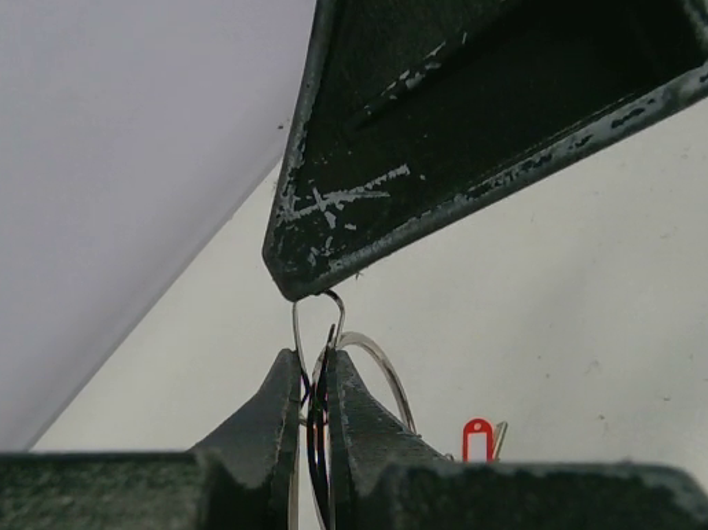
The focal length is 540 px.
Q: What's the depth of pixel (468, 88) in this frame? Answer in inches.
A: Looks like 4 inches.
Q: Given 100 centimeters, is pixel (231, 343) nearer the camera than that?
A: Yes
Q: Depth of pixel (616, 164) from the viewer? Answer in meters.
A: It's roughly 0.51 meters from the lens.
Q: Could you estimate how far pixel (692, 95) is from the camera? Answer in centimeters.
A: The depth is 7 centimeters.
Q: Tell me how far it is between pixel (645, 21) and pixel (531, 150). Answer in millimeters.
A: About 22 millimeters, straight-line.
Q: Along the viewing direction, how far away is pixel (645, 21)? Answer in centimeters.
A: Close to 8 centimeters.
